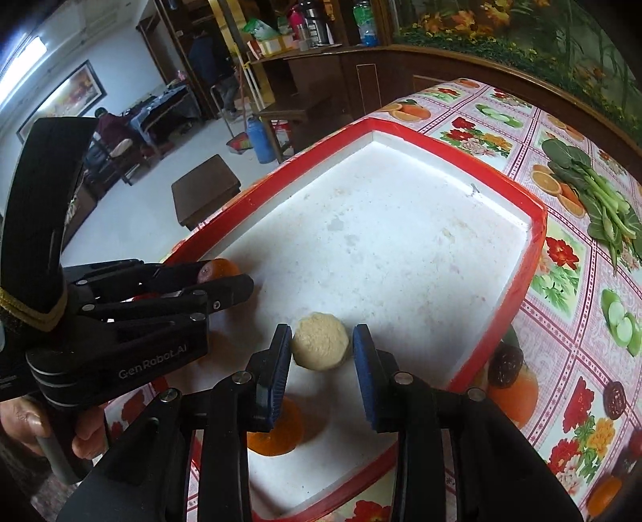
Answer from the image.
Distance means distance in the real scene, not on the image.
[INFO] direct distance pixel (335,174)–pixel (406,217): 9 centimetres.
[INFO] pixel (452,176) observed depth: 20 centimetres.
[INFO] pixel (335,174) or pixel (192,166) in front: Pixel (335,174).
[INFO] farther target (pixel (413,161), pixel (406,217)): Pixel (413,161).
